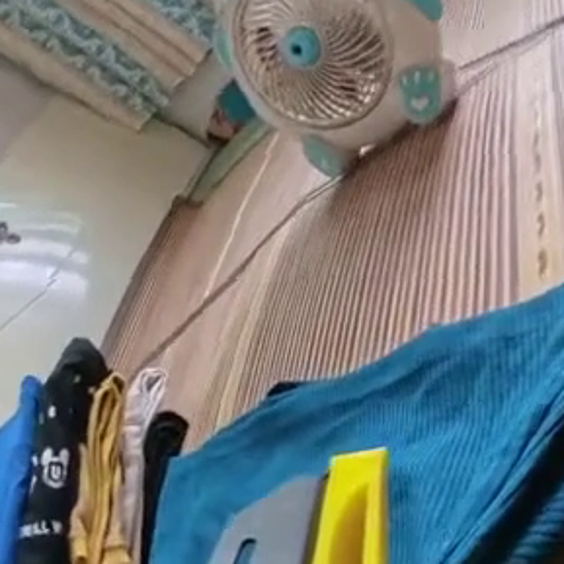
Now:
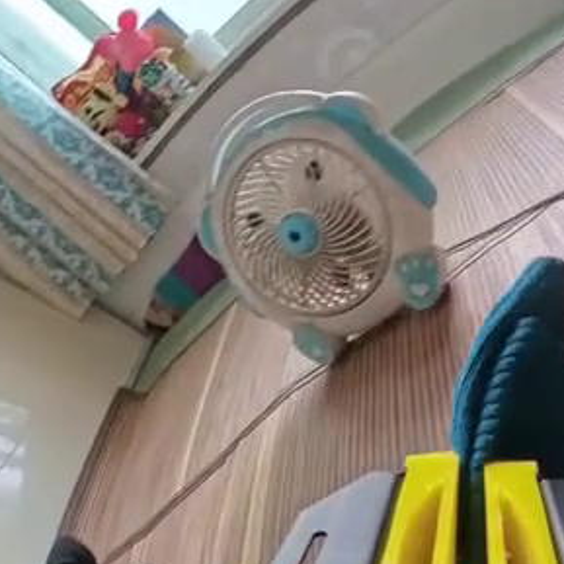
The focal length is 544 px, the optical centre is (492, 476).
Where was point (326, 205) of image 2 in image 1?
[330, 19]
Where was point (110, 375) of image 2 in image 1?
[168, 184]
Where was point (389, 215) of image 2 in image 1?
[390, 28]
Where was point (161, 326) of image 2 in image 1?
[222, 137]
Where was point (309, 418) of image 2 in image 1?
[309, 232]
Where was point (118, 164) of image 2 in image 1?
out of view
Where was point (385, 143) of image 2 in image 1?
out of view
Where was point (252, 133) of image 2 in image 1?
out of view
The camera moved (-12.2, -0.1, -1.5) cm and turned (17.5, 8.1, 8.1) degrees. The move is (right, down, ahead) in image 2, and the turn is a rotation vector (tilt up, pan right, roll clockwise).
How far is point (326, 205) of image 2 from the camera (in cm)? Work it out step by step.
Match in image 1: (330, 19)
Lens distortion: too large to triangulate
Estimated depth ~ 58.5 cm
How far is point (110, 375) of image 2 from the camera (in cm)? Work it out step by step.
Match in image 1: (168, 184)
Lens distortion: too large to triangulate
Estimated depth ~ 149.1 cm
